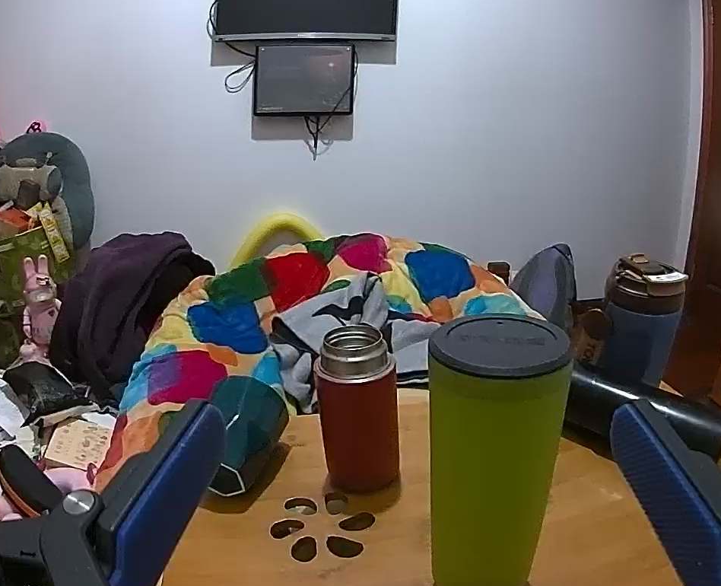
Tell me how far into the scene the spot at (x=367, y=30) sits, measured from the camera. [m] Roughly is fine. approx. 1.7 m
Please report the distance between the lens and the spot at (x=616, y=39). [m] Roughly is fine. approx. 1.9 m
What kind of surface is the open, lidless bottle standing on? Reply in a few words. A wooden tabletop
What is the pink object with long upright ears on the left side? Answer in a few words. A toy rabbit
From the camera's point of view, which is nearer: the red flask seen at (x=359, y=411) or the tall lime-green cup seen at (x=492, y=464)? the tall lime-green cup
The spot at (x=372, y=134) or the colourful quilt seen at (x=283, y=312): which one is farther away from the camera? the spot at (x=372, y=134)
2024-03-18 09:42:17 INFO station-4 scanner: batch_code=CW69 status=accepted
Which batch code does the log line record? The log line records the batch code CW69.
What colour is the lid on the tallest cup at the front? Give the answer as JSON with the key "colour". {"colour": "dark grey"}
